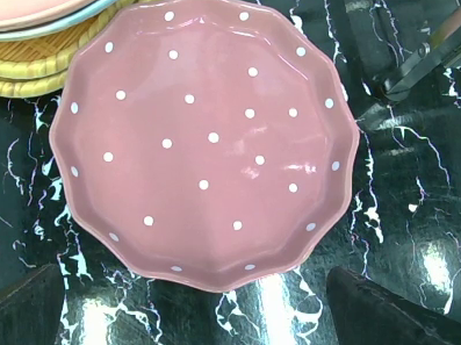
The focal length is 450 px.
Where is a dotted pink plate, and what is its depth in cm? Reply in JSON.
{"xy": [206, 136], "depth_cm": 30.1}
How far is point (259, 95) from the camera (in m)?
0.31
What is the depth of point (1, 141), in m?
0.32
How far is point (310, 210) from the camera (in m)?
0.30
